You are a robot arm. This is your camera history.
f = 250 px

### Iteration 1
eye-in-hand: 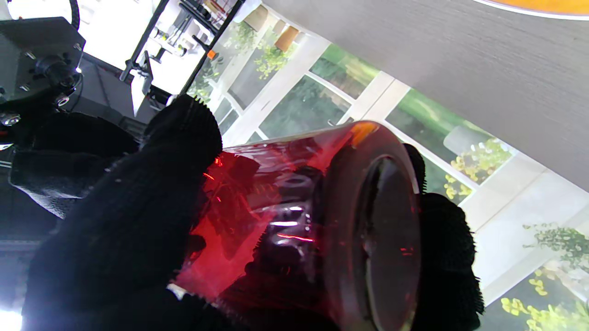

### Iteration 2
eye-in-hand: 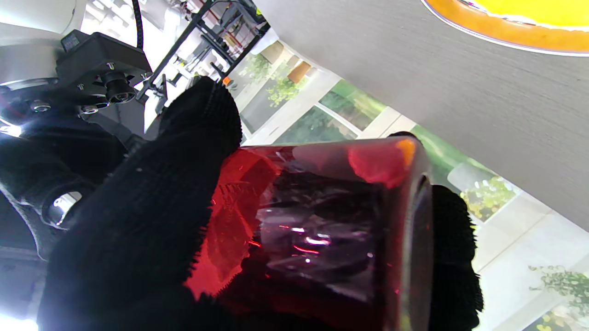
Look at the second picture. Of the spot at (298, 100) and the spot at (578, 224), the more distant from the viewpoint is the spot at (298, 100).
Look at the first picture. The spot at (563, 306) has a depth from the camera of 33.4cm.
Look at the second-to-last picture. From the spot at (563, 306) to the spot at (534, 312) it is 3.4cm.
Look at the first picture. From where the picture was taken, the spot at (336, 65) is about 63.5cm away.
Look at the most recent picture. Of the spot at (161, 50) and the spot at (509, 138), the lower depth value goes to the spot at (509, 138).
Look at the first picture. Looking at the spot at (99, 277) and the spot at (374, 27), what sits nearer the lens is the spot at (99, 277).
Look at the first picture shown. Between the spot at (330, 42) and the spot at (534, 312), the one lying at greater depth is the spot at (330, 42).
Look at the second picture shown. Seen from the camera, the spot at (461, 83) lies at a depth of 31.1cm.
